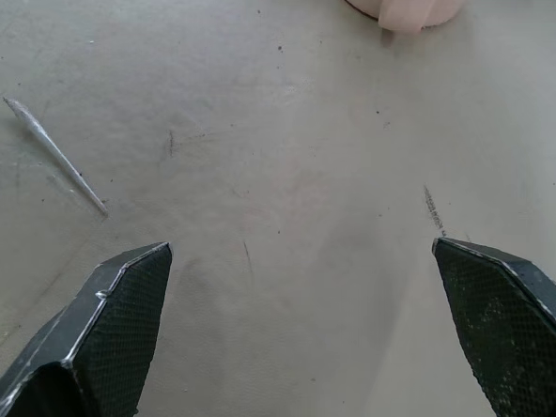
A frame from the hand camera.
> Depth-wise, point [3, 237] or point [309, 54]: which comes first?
point [3, 237]
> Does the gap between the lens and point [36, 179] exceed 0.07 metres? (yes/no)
yes
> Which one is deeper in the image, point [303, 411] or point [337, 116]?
point [337, 116]
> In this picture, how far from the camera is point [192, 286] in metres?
approx. 0.112 metres
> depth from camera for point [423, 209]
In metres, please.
approx. 0.143 metres
